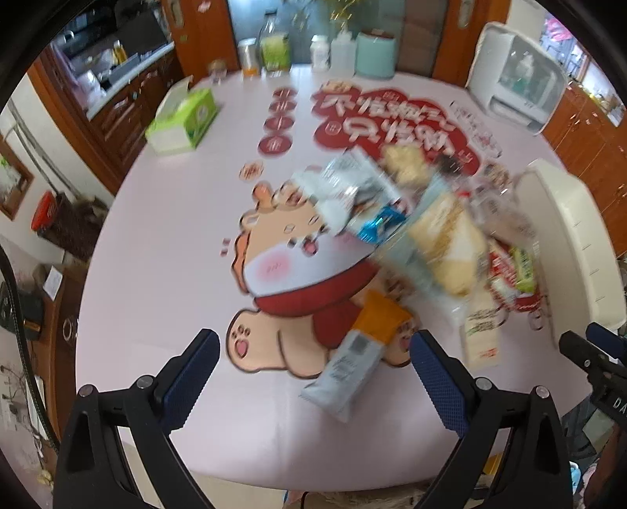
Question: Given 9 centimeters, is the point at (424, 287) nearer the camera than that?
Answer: No

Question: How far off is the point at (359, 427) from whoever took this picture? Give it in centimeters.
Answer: About 19.3 centimeters

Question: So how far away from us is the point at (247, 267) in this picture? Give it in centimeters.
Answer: About 26.1 centimeters

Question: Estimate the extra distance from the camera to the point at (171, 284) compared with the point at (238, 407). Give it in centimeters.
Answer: About 5.2 centimeters

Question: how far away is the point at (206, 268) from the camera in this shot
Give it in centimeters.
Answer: About 26.2 centimeters

